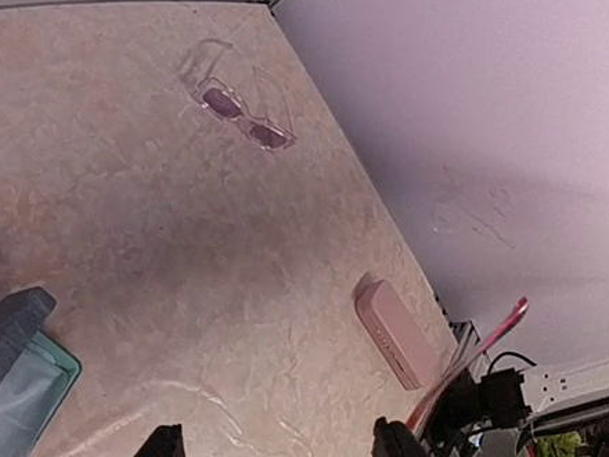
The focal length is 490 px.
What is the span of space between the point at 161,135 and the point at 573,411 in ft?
2.981

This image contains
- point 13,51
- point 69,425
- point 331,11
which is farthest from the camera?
point 331,11

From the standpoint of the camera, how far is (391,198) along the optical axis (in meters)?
0.910

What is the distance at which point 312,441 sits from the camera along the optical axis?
508 millimetres

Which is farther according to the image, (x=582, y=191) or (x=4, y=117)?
(x=582, y=191)

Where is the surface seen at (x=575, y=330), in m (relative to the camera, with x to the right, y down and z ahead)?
(0.506, 0.194, 0.809)

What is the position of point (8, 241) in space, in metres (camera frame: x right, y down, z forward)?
(-0.239, 0.013, 0.347)

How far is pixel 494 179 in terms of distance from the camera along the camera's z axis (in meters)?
0.799

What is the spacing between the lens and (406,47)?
0.794 metres

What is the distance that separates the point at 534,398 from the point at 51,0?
2.683 feet

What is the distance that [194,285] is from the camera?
1.562 feet

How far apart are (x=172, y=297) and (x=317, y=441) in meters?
0.232

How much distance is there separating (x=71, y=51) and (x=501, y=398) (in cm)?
72.5

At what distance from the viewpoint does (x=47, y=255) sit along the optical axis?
370 millimetres

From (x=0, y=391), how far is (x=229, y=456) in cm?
22.0

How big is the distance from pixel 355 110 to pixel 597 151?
44.0cm

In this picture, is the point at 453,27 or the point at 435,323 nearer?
the point at 453,27

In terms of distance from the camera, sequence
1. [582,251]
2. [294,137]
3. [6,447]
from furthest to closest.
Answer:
[582,251] → [294,137] → [6,447]

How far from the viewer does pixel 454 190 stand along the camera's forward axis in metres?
0.844

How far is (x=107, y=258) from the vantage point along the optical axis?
0.413m

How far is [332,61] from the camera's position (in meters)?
0.870

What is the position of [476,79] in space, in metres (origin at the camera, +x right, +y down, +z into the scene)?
(0.289, -0.243, 0.754)

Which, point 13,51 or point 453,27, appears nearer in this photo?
point 13,51
